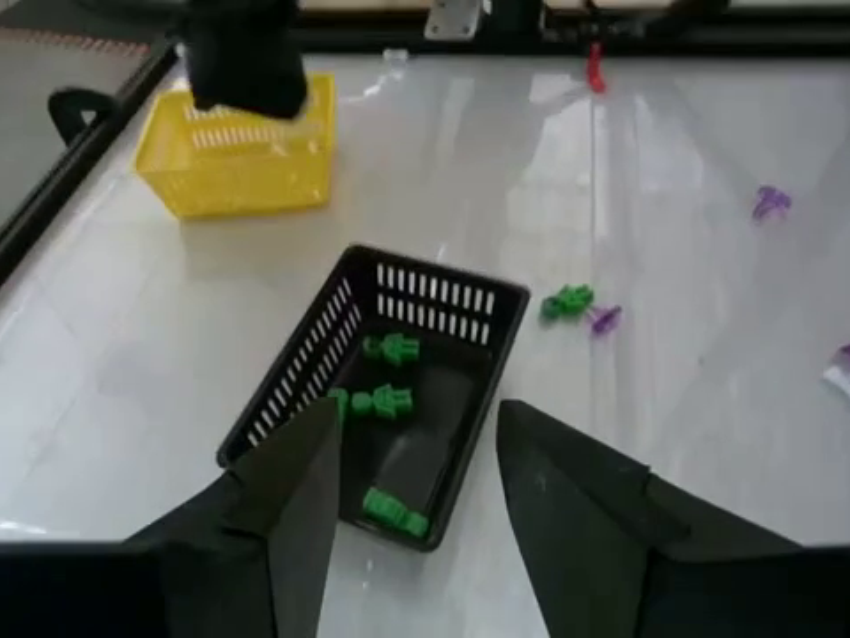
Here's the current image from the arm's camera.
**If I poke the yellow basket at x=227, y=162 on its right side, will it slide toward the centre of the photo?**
no

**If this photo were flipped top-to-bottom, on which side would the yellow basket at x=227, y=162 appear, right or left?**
left

